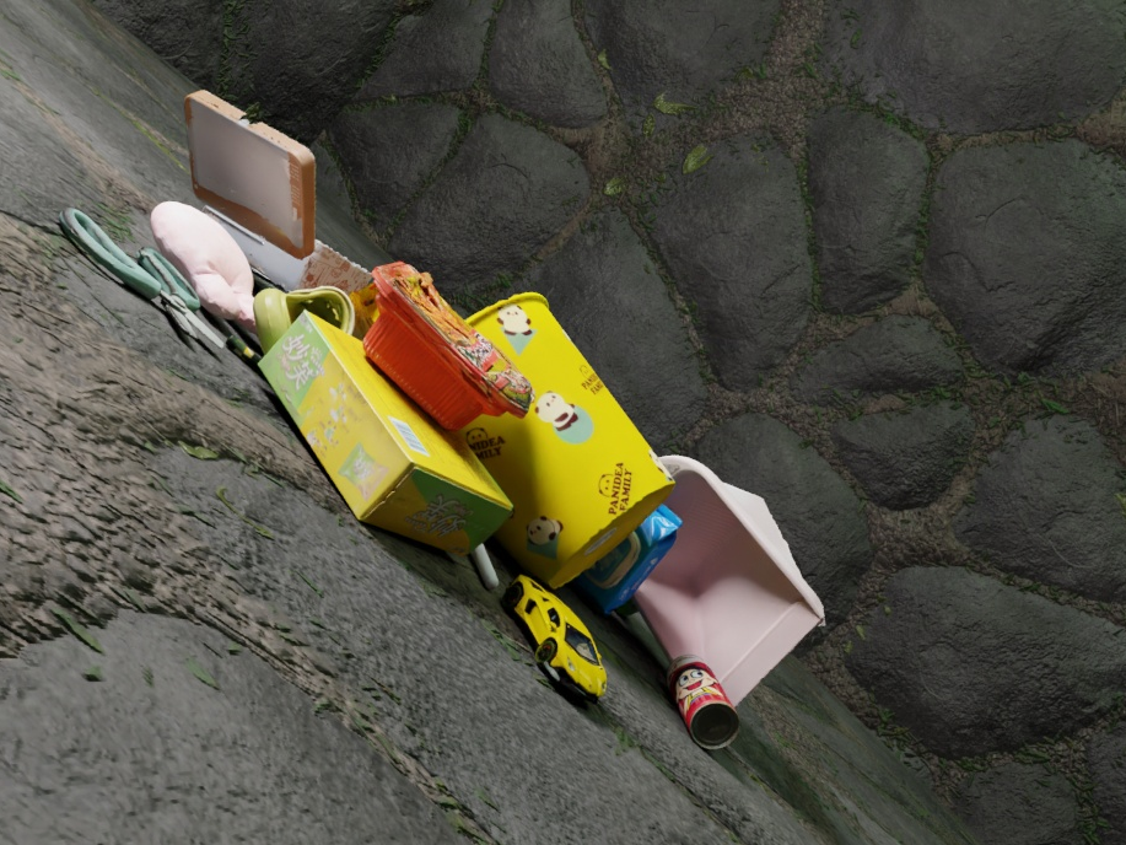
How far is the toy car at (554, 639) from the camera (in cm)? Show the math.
Endpoints: (522, 574), (595, 703)
True size ≈ 13.0 cm
Apparent size = √((595 − 522)² + (703 − 574)²) = 148 px
Focal length ≈ 1130 px
Depth = focal length × true size ÷ apparent size = 1130 × 13.0 ÷ 148 = 99.3 cm
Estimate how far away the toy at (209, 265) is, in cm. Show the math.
Endpoints: (158, 203), (254, 328)
True size ≈ 15.5 cm
Apparent size = √((254 − 158)² + (328 − 203)²) = 158 px
Depth = focal length × true size ÷ apparent size = 1130 × 15.5 ÷ 158 = 110.9 cm
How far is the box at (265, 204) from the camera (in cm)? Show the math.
Endpoints: (205, 90), (301, 288)
True size ≈ 24.6 cm
Apparent size = √((301 − 205)² + (288 − 90)²) = 220 px
Depth = focal length × true size ÷ apparent size = 1130 × 24.6 ÷ 220 = 126.4 cm
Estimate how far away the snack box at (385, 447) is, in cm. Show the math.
Endpoints: (274, 344), (479, 546)
True size ≈ 25.4 cm
Apparent size = √((479 − 274)² + (546 − 344)²) = 288 px
Depth = focal length × true size ÷ apparent size = 1130 × 25.4 ÷ 288 = 99.7 cm
